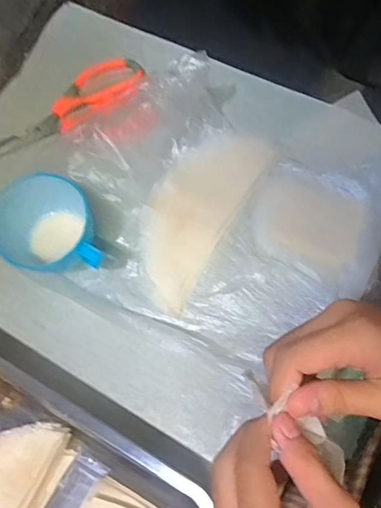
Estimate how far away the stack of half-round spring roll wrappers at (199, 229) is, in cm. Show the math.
Endpoints: (261, 138), (158, 307)
Actual size ≈ 19.5 cm
Apparent size = sqrt((261 - 158)^2 + (307 - 138)^2) = 198 px
Focal length ≈ 470 px
Distance = focal length * actual size / apparent size = 470 * 19.5 / 198 = 46.3 cm
